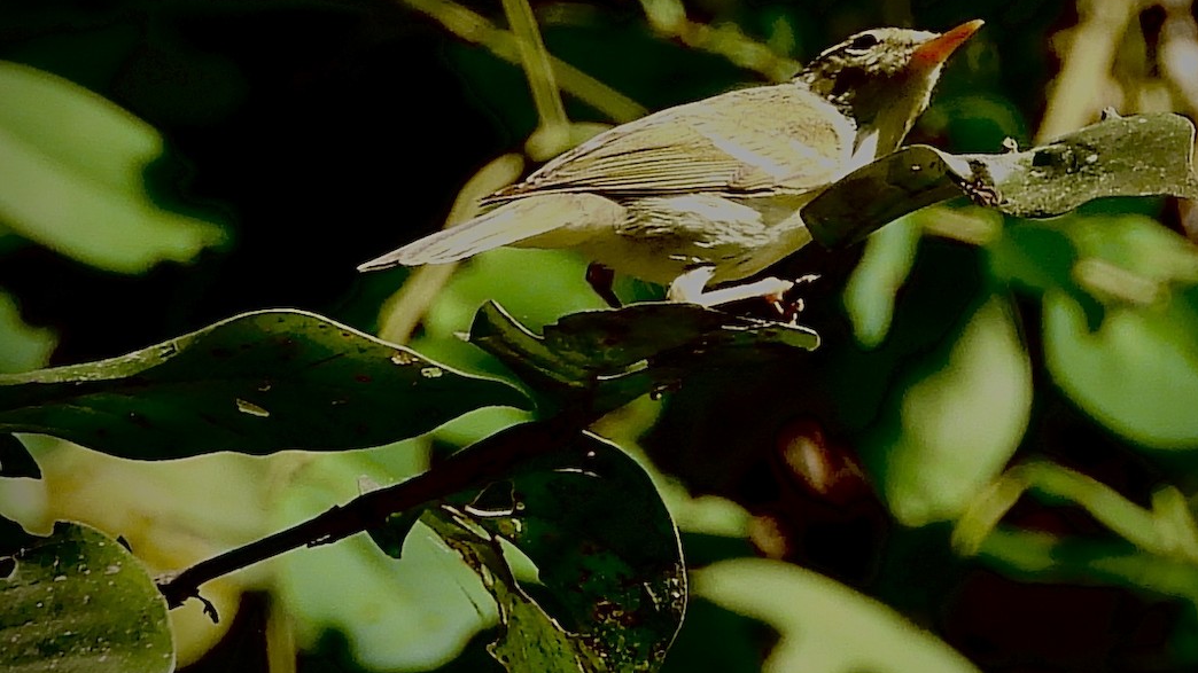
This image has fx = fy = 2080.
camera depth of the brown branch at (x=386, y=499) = 30cm
